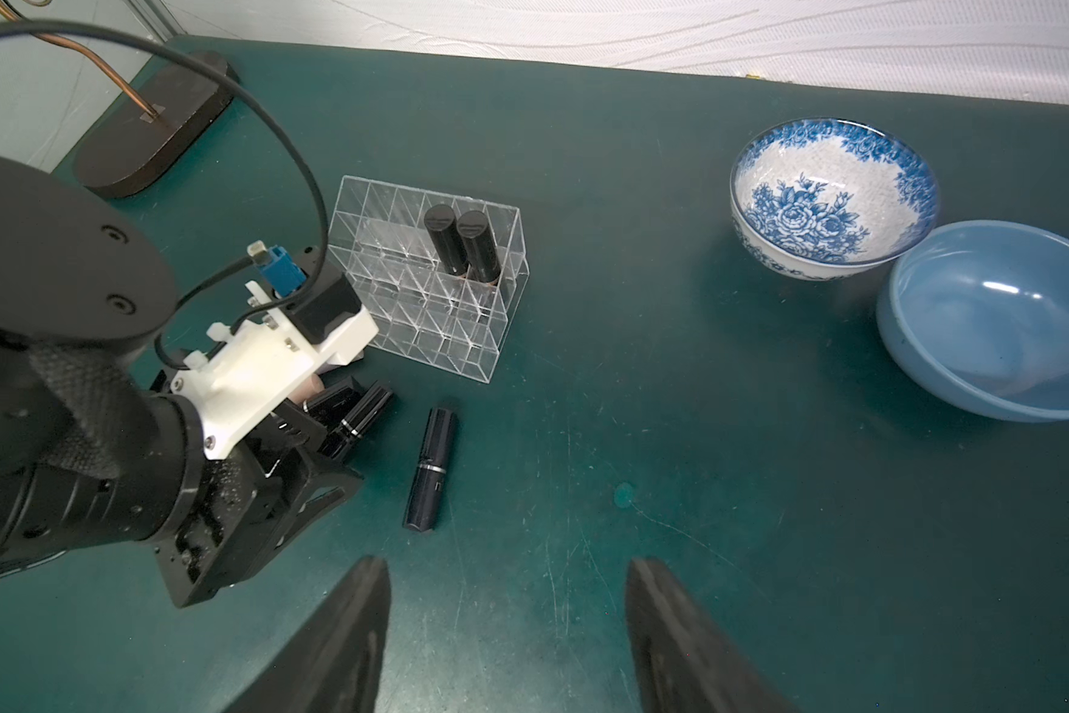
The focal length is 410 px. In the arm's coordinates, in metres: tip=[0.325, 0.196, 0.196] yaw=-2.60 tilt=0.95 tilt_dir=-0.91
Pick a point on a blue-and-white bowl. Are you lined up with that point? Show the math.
Blue-and-white bowl: at (830, 196)
Where the gripper would land, going straight down: (545, 579)
Offset right in the picture ≈ 0.222 m
Offset up in the picture ≈ 0.240 m
Picture right, in the arm's axes = (cos(yaw), sin(yaw)) = (cos(-2.60), sin(-2.60)) = (-0.857, -0.516)
Picture up, in the arm's axes = (-sin(yaw), cos(yaw)) = (0.516, -0.857)
Move = offset right × picture right + offset up × picture up = 0.222 × (-0.857, -0.516) + 0.240 × (0.516, -0.857) = (-0.066, -0.320) m
Goal = tip + move = (0.325, 0.196) + (-0.066, -0.320) = (0.259, -0.124) m
Length of the move = √((-0.066)² + (-0.320)²) = 0.327 m
Lined up (within 0.02 m)? 0.327 ≥ 0.02, so no
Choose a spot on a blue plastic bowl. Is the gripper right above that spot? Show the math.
Blue plastic bowl: at (975, 321)
Where the gripper would land, going straight down: (545, 579)
Offset right in the picture ≈ 0.290 m
Offset up in the picture ≈ 0.144 m
Picture right, in the arm's axes = (cos(yaw), sin(yaw)) = (cos(-2.60), sin(-2.60)) = (-0.857, -0.516)
Picture up, in the arm's axes = (-sin(yaw), cos(yaw)) = (0.516, -0.857)
Move = offset right × picture right + offset up × picture up = 0.290 × (-0.857, -0.516) + 0.144 × (0.516, -0.857) = (-0.174, -0.273) m
Goal = tip + move = (0.325, 0.196) + (-0.174, -0.273) = (0.151, -0.077) m
Length of the move = √((-0.174)² + (-0.273)²) = 0.324 m
Lined up (within 0.02 m)? 0.324 ≥ 0.02, so no
